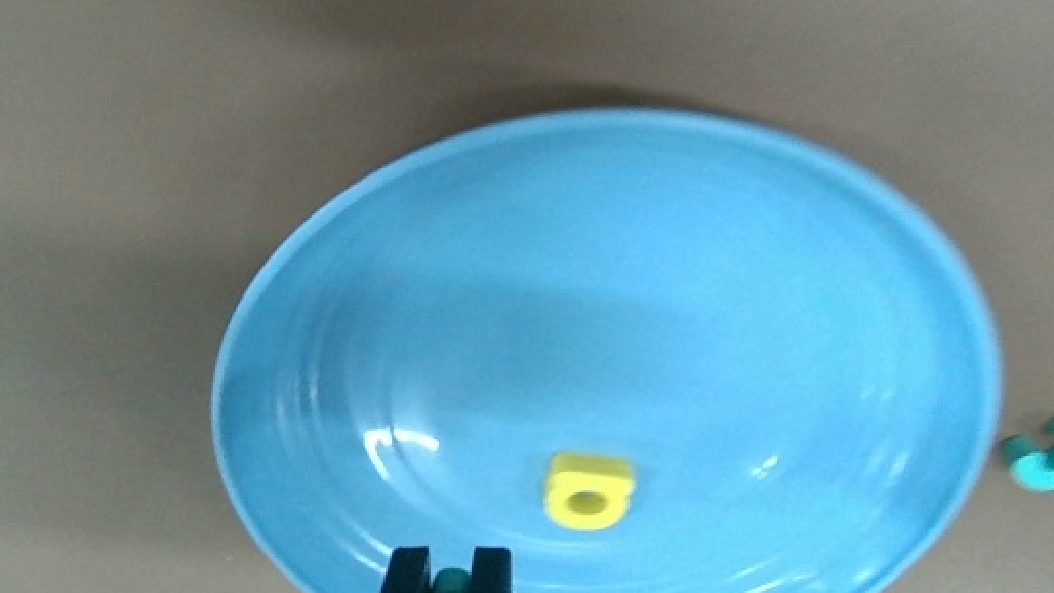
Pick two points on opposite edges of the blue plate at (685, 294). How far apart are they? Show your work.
Physical span ≈ 18.7 cm
Edges: (236, 310), (985, 457)
Span in the image = √((985 - 236)² + (457 - 310)²) = 763 px
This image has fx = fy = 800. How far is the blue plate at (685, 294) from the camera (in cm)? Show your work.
Distance = focal length · physical span / span in the image = 800 · 18.7 / 763 = 19.6 cm
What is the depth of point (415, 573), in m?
0.148
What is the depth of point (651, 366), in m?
0.214
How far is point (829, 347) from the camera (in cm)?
20.8
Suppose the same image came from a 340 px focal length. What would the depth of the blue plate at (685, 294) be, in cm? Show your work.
Distance = focal length · physical span / span in the image = 340 · 18.7 / 763 = 8.3 cm
